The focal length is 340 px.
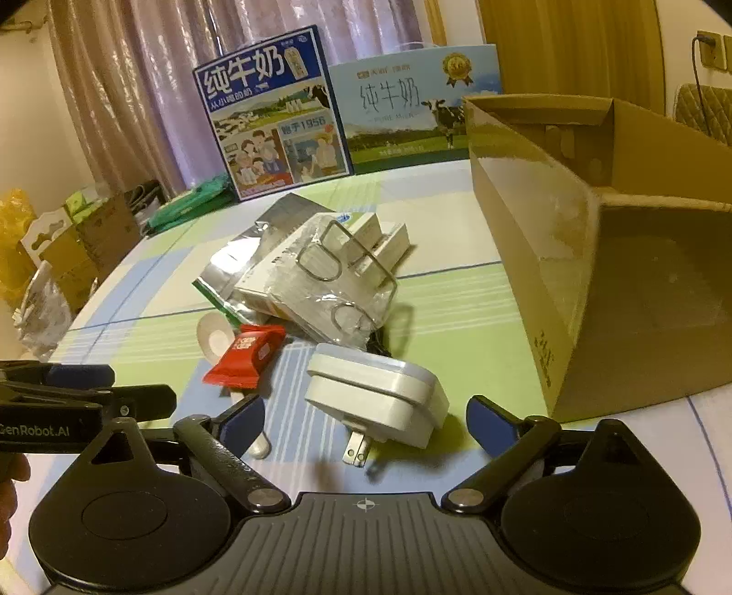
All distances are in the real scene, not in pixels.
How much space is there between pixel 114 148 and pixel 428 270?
1.932 meters

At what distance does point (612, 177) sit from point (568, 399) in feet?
1.258

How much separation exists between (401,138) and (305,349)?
41.2 centimetres

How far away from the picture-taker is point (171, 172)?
1369 millimetres

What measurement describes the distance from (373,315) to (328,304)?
0.099 ft

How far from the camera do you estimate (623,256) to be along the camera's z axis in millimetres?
94

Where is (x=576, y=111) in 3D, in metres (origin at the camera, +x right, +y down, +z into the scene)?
(0.256, -0.248, 0.300)

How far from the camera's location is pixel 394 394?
0.138 meters

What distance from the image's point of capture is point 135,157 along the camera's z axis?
134.1 cm

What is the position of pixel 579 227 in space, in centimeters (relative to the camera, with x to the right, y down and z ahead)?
(7.9, -3.3, 10.5)

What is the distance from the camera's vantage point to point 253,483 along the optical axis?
2.42 inches

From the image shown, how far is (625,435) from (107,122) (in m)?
2.107

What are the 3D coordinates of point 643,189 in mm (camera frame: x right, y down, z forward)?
(328, -149, 281)

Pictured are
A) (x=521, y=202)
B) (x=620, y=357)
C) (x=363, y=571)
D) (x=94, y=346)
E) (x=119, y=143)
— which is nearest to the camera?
(x=363, y=571)

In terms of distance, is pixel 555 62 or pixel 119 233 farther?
pixel 119 233

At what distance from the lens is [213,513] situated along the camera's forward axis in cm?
4.9

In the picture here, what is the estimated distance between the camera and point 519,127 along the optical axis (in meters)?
0.334

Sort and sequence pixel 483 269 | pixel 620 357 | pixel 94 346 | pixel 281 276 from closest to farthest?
pixel 620 357 → pixel 281 276 → pixel 483 269 → pixel 94 346

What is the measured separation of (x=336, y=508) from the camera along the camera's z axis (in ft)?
0.181

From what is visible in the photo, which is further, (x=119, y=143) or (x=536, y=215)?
(x=119, y=143)

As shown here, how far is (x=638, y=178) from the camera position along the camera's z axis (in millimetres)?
285

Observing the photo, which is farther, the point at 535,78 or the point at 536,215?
the point at 535,78

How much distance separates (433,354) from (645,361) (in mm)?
139
